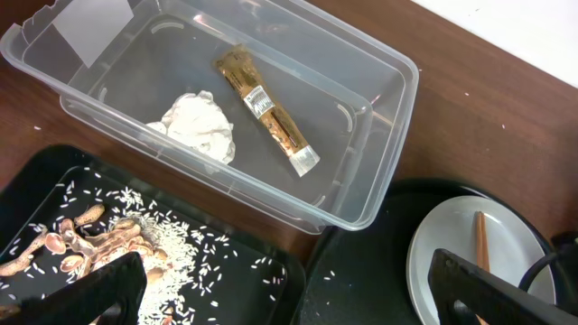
Prompt: How far back from the lens is point (515, 148)? Answer in a sentence.
Response: Along the camera's viewing axis, point (515, 148) is 0.426 m out.

Prompt: What's the depth to point (314, 181)? Answer in a sentence.
Response: The z-distance from the camera to point (314, 181) is 0.342 m.

Prompt: what's the gap in depth from point (44, 165) to point (545, 99)
Answer in a sentence.
Response: Taking point (44, 165) as the reference, point (545, 99) is farther away by 0.198 m.

Prompt: Point (506, 175) from point (44, 165), distance? Answer in a sentence.
Response: The 3D distance between point (506, 175) and point (44, 165) comes to 0.552 m.

Prompt: Given point (487, 143) and point (176, 130), return the one farther from the camera. Answer in a sentence.
Response: Between point (487, 143) and point (176, 130), the object deeper in the scene is point (487, 143).

